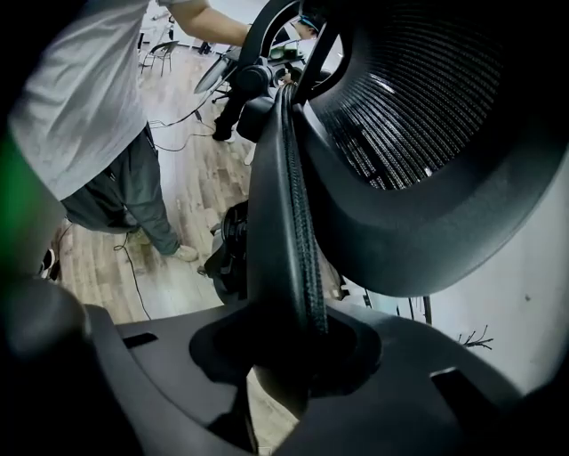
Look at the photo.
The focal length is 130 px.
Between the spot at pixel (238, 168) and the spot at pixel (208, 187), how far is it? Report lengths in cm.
I get 49.0 cm.
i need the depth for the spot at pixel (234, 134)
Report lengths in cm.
Estimated at 168.2 cm.
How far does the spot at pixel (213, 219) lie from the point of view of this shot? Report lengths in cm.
It's 117.7 cm away.
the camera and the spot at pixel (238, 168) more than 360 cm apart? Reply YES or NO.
NO
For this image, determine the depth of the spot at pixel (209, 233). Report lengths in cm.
111.0 cm.
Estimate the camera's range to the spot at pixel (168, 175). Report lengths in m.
Roughly 1.020 m from the viewpoint.
